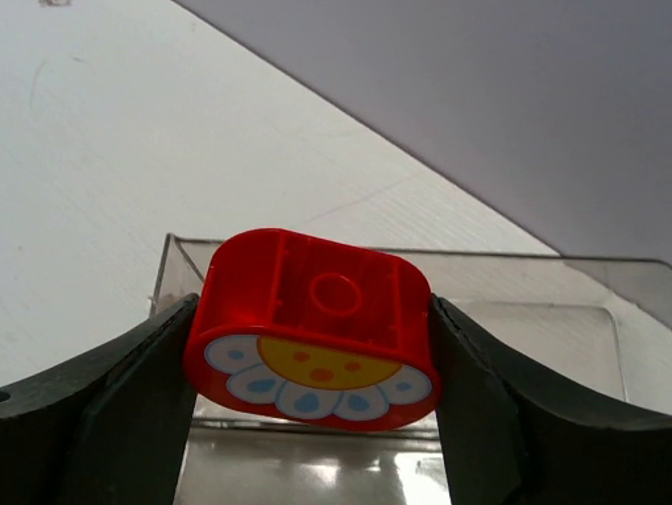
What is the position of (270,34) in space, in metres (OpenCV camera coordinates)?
(-0.043, -0.142, 0.336)

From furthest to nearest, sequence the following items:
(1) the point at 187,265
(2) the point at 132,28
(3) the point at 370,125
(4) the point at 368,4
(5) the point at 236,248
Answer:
(2) the point at 132,28 > (3) the point at 370,125 > (4) the point at 368,4 > (1) the point at 187,265 > (5) the point at 236,248

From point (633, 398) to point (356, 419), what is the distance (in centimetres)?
19.0

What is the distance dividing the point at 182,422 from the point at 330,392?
3.6 centimetres

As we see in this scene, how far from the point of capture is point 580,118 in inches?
8.67

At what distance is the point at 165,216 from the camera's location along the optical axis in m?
0.309

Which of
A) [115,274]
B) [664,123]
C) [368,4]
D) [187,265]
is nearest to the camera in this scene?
[664,123]

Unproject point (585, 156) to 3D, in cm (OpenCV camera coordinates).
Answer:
(11.4, -4.4, 23.4)

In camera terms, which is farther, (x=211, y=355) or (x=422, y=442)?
(x=422, y=442)

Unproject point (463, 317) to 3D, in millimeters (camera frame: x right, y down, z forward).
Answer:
(32, 16, 128)

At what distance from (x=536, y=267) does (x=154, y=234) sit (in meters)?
0.218

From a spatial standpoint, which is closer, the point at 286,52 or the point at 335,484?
the point at 335,484

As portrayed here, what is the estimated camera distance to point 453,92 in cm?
26.2

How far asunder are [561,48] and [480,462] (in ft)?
0.567

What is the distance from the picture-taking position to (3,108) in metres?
0.346

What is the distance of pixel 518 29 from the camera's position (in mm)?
209

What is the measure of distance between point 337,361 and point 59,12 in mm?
395

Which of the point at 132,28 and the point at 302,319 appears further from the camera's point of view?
the point at 132,28

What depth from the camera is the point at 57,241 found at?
30.4 centimetres

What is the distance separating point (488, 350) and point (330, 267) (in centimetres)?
4.3

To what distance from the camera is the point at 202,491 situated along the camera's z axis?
24.6cm

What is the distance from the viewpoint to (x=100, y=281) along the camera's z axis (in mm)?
293

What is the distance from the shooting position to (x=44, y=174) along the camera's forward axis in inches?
12.74
